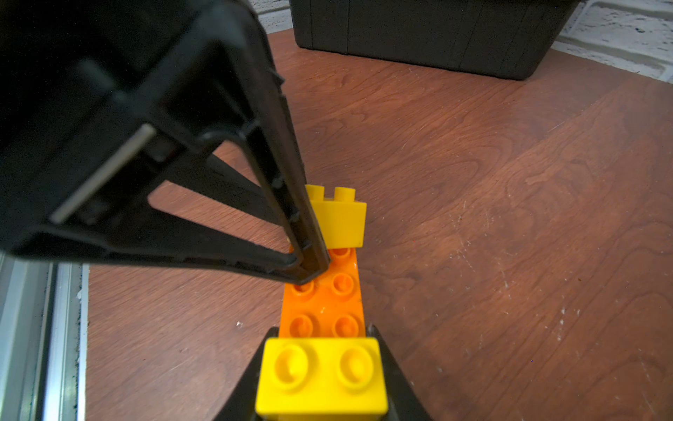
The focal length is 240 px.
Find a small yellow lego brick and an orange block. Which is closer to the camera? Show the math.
Small yellow lego brick: at (321, 376), depth ≈ 6.2 cm
Orange block: at (323, 304), depth ≈ 8.6 cm
Compare the depths: 6.2 < 8.6
Closer to the camera: small yellow lego brick
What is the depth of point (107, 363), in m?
0.136
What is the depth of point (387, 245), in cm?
17.5
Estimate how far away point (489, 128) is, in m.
0.266
